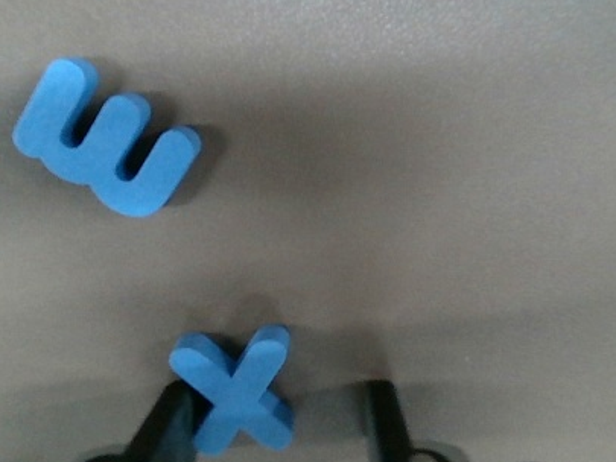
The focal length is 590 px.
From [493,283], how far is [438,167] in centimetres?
3.3

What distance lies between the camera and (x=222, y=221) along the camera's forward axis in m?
0.141

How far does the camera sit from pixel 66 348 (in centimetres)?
15.3

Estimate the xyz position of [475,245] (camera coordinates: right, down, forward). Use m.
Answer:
(0.041, 0.003, 0.143)

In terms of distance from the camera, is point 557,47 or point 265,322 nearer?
point 557,47

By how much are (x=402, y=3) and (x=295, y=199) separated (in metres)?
0.050

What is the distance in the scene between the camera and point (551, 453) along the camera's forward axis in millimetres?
161

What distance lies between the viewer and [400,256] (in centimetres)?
14.4

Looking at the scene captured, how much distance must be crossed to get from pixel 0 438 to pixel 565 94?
0.551 ft

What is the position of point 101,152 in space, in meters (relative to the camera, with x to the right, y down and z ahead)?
(-0.046, -0.017, 0.130)

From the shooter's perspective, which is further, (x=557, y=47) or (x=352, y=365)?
(x=352, y=365)

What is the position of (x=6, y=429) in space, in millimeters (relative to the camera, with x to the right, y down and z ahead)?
(-80, 53, 160)

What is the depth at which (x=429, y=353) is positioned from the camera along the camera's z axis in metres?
0.152

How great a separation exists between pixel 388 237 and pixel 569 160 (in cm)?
4.6

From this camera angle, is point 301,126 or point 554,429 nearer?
point 301,126

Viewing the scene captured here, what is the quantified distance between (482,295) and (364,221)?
36 millimetres

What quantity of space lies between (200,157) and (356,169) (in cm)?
3.7

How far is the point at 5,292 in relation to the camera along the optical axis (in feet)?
0.485

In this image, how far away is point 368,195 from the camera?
13.9 cm

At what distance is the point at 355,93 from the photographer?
0.132 metres

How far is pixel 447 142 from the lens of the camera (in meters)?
0.135
